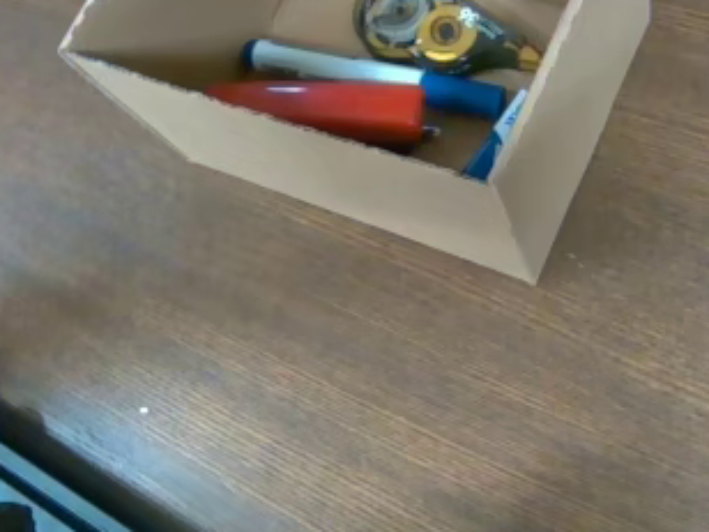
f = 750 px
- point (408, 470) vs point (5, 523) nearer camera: point (5, 523)
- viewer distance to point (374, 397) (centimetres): 31.8
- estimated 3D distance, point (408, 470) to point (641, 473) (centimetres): 9.1
